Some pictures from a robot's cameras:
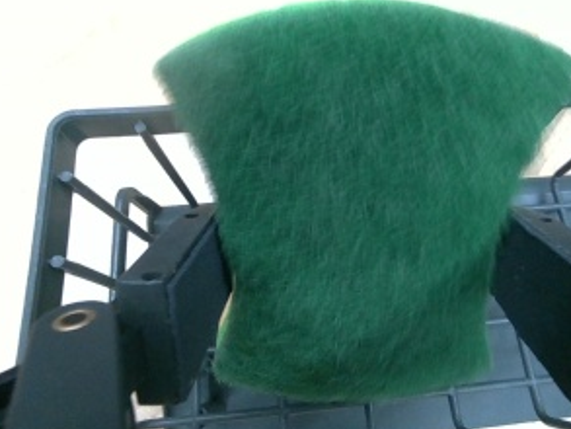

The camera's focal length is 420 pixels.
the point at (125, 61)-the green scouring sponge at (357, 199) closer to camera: green scouring sponge at (357, 199)
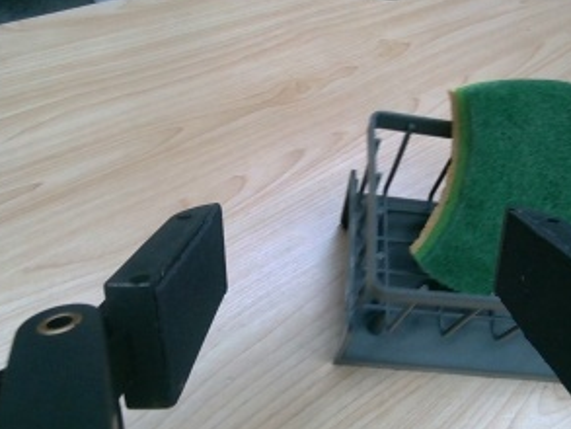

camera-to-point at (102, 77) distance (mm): 344
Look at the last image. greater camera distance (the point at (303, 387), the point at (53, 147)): point at (53, 147)
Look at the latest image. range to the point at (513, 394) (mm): 229
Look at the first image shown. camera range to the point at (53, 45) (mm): 241
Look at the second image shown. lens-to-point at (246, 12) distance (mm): 401
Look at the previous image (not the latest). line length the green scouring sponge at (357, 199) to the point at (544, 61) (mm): 38
